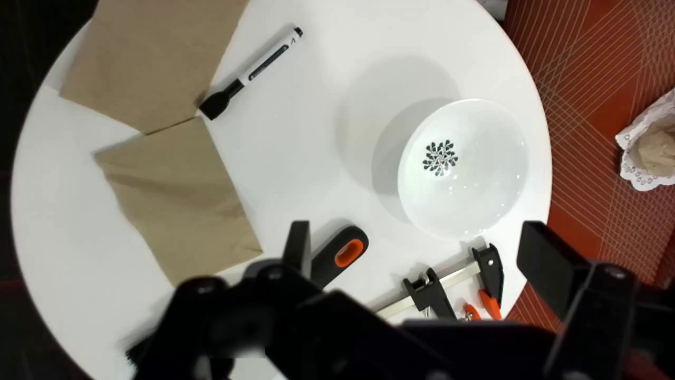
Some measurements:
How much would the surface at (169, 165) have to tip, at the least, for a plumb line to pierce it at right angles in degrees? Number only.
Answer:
1
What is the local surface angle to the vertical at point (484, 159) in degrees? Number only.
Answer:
31
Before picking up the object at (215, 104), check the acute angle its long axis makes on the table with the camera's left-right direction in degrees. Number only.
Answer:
41
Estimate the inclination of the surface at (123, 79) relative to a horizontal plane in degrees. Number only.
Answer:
3
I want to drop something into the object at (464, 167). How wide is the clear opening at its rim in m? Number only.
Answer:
0.139
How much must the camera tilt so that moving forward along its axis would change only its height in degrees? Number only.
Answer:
23
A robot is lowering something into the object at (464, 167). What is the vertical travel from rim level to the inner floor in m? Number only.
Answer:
0.061
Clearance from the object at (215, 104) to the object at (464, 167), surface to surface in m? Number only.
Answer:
0.134
